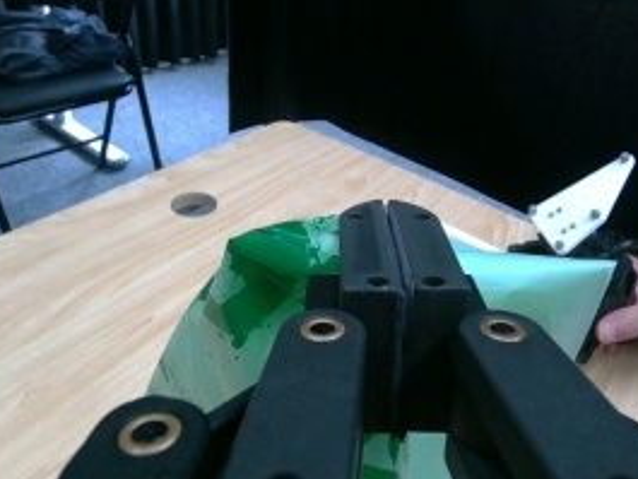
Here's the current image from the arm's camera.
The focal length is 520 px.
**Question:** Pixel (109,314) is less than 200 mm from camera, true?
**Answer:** no

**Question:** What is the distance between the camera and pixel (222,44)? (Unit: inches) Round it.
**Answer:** about 103 in

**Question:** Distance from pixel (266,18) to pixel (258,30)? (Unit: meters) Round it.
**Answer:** about 0.04 m

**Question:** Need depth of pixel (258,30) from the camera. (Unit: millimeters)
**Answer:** about 1483 mm

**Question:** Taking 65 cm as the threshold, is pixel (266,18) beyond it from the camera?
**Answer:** yes

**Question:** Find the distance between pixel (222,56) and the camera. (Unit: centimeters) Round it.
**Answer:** about 268 cm

